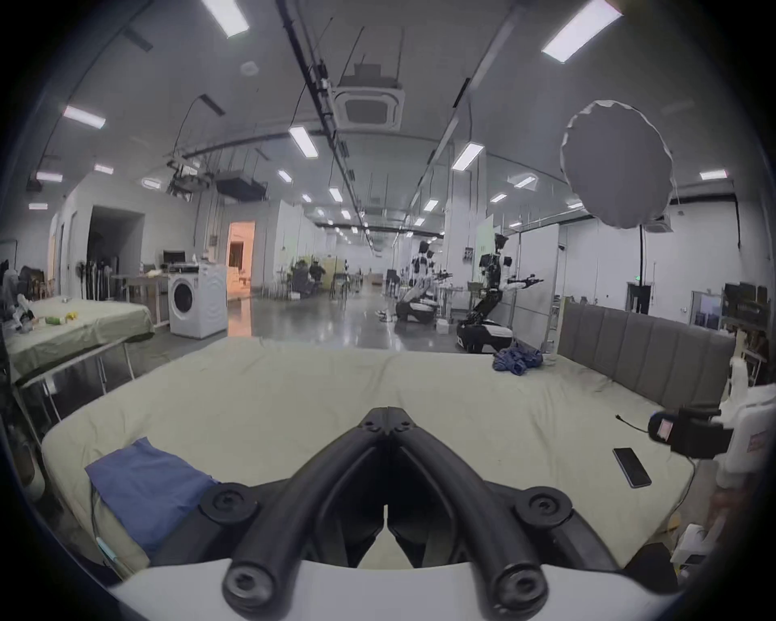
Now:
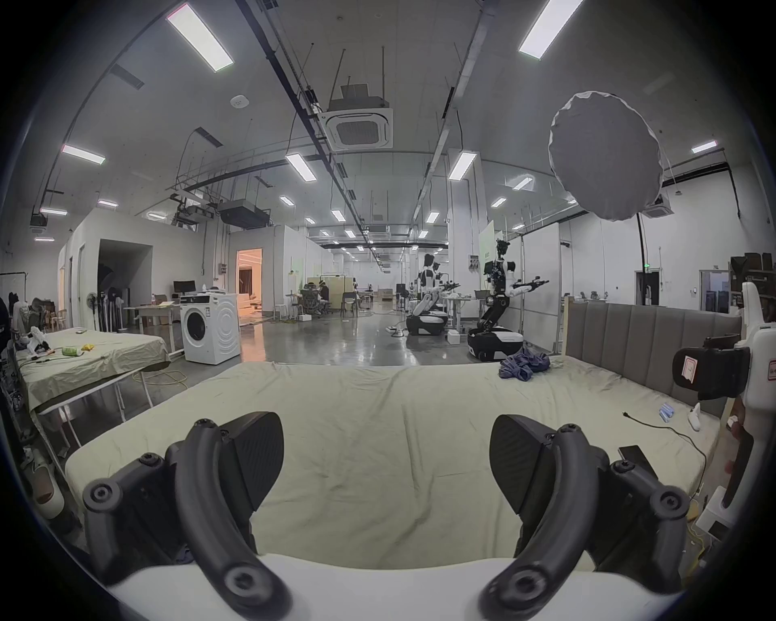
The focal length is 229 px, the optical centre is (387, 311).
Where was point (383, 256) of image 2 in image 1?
[377, 240]
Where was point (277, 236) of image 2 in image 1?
[271, 211]
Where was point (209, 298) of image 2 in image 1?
[198, 269]
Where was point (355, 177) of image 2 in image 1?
[356, 157]
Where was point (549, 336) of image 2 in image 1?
[538, 335]
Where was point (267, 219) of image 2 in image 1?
[263, 193]
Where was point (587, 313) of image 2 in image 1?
[582, 315]
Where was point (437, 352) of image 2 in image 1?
[424, 340]
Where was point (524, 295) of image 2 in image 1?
[516, 292]
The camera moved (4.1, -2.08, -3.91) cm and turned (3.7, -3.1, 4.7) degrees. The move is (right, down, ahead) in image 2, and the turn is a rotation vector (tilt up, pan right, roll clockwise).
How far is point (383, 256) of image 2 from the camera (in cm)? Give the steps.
Same point in image 1: (377, 240)
Lens distortion: small
Corrected for the turn = (377, 240) rotated by (-3.7, 3.1, -4.7) degrees = (384, 257)
Disparity in x = 384 − 383 = 1 px, too small to triangulate
Estimated depth ≈ 821.8 cm
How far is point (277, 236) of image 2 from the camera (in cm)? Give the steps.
Same point in image 1: (271, 211)
Lens distortion: too large to triangulate
Estimated depth ≈ 680.8 cm
